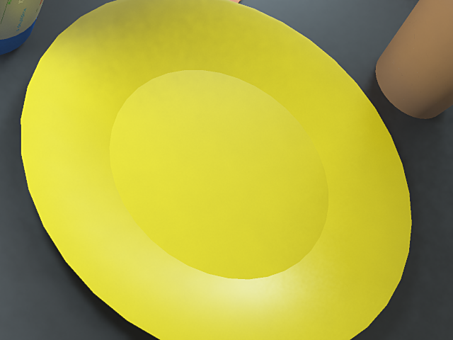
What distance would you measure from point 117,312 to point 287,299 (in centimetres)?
9.7

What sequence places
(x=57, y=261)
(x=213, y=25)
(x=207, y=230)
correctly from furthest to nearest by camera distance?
1. (x=213, y=25)
2. (x=207, y=230)
3. (x=57, y=261)

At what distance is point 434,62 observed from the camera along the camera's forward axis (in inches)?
21.35

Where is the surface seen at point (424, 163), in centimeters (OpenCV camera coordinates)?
(12.9, -0.4, 57.1)

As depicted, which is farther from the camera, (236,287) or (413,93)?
(413,93)

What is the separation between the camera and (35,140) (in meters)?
0.446

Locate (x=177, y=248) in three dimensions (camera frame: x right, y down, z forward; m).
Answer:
(-0.026, 0.041, 0.461)

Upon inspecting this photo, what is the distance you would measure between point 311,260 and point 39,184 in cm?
15.7

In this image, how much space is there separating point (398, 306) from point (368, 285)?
1.22 inches

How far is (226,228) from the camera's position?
47.9 centimetres

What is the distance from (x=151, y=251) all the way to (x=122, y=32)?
13.5 centimetres

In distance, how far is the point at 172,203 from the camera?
47.3cm

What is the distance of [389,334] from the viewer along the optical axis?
19.44 inches

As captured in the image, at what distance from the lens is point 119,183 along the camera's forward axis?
46.6cm

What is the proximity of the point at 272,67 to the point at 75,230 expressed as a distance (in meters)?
0.180

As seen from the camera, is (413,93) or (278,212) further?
(413,93)

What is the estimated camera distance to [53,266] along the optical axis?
43.2 cm

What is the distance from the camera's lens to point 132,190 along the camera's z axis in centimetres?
46.7

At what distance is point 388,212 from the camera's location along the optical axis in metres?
0.521

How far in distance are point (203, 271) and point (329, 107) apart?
14.8cm

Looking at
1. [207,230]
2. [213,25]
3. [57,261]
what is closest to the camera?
[57,261]

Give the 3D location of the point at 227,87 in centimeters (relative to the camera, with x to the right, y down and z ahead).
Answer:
(0.1, -5.0, 53.0)

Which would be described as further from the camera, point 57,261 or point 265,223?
point 265,223
